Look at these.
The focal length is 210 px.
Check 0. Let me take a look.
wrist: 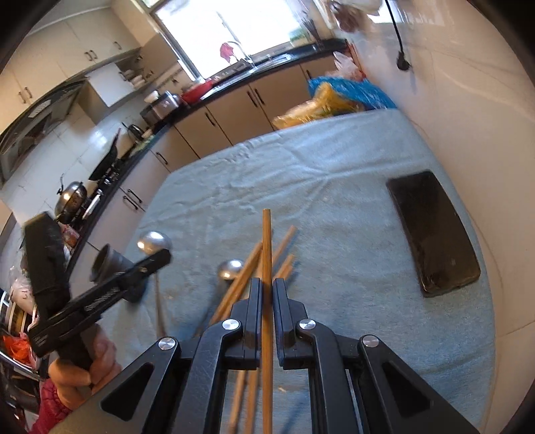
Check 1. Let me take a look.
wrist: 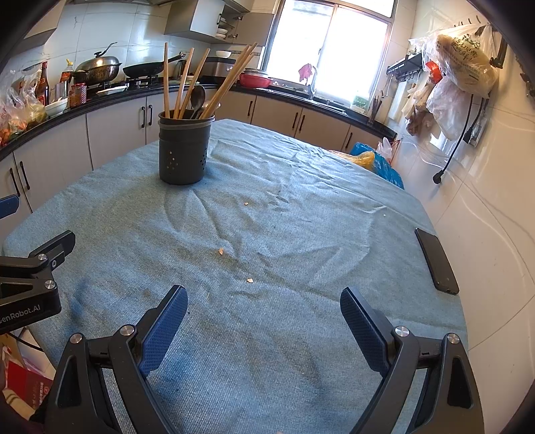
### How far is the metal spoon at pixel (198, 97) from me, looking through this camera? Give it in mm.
254 mm

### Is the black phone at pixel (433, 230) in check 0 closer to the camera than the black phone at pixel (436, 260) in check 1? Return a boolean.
True

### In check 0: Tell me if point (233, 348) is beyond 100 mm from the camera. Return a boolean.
False

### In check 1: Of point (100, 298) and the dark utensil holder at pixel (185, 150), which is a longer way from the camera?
The dark utensil holder at pixel (185, 150)

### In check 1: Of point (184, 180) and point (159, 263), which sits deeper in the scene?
Point (184, 180)

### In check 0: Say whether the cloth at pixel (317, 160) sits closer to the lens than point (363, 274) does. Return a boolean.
False

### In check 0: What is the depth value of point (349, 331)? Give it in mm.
166 mm

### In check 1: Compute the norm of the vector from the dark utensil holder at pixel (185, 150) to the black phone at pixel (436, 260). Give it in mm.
467 mm

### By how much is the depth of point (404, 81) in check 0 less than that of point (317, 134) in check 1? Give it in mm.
995 mm

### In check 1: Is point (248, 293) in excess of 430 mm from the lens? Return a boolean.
False

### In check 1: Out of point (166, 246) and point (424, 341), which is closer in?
Point (424, 341)

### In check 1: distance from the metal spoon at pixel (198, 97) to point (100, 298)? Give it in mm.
295 mm

